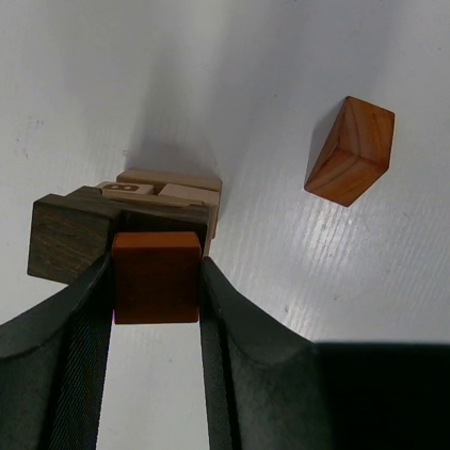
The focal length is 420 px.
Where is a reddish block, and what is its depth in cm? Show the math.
Location: (156, 293)
Edges: (155, 231), (158, 323)
Span in pixels = √((158 - 155)² + (323 - 231)²) = 92 px
True span ≈ 3.2 cm
Distance = focal length · true span / span in pixels = 420 · 3.2 / 92 = 14.6 cm
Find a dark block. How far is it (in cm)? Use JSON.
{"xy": [63, 240], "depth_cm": 15.2}
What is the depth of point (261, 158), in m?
0.251
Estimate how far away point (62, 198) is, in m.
0.163
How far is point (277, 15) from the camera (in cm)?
23.1
